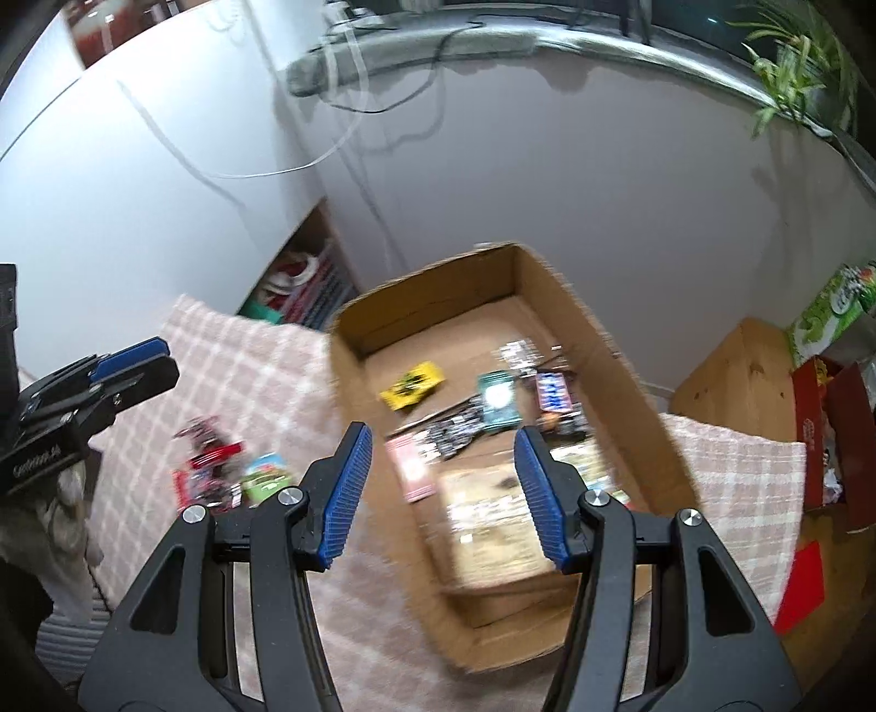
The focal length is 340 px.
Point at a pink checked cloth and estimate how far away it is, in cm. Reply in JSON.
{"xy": [263, 361], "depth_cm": 30.8}
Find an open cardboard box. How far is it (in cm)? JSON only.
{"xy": [553, 306], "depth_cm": 24.8}
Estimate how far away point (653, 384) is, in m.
0.84
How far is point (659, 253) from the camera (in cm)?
49.6
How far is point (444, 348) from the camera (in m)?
0.28
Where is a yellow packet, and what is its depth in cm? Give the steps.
Location: (414, 386)
Opposite edges: (389, 406), (439, 368)
Span in the image = sqrt((439 - 389)^2 + (406 - 368)^2) = 63 px
Actual span ≈ 4.9 cm
Depth = focal length * actual span / span in the image = 340 * 4.9 / 63 = 26.4 cm
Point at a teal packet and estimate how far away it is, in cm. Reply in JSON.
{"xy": [497, 403], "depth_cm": 24.5}
